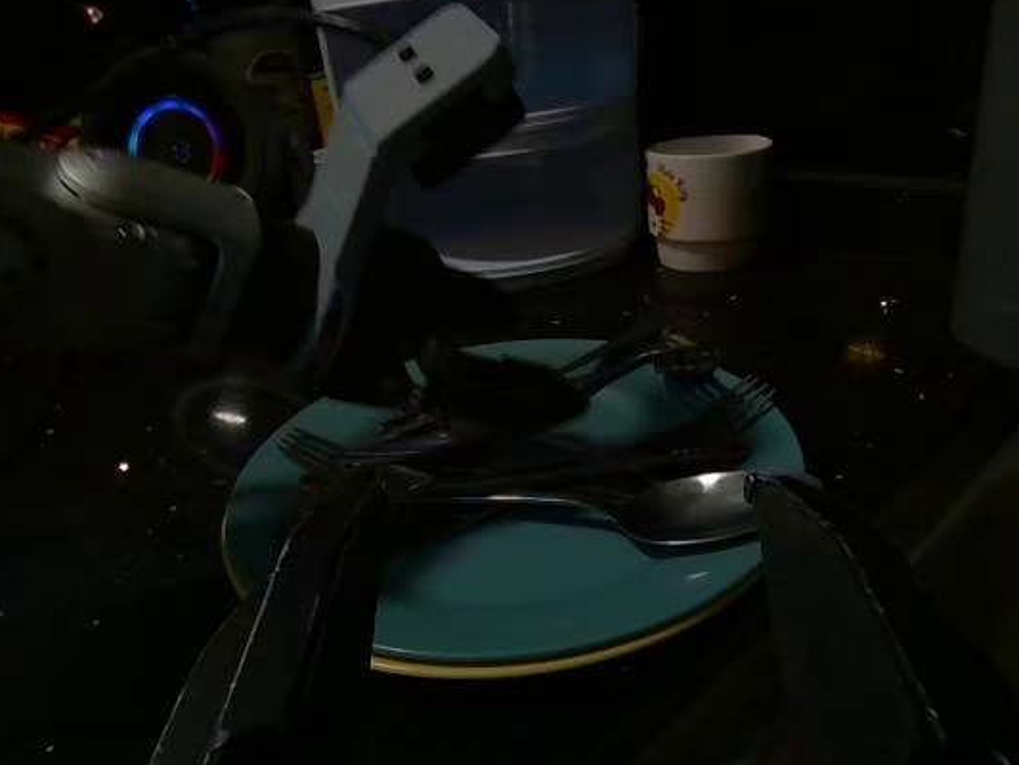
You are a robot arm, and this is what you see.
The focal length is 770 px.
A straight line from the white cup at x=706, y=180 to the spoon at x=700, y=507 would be 31.8 centimeters long.
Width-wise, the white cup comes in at 7.8 centimeters.
